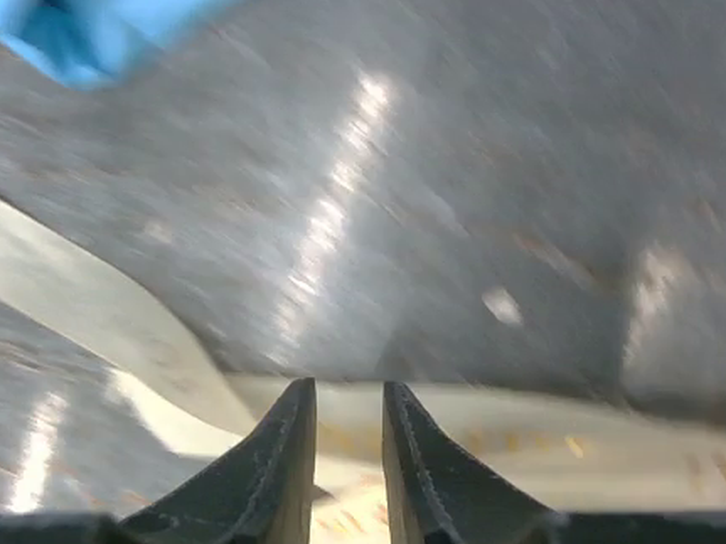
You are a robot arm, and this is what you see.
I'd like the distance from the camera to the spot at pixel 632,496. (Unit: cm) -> About 15.8 cm from the camera.
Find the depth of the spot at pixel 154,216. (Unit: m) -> It's about 0.189 m away.
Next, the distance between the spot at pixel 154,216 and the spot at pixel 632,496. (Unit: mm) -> Close to 147 mm.
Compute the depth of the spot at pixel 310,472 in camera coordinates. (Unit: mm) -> It's roughly 144 mm from the lens.
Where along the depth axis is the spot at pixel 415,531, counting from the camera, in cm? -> It's about 8.5 cm away.
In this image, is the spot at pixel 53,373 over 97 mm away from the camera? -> Yes
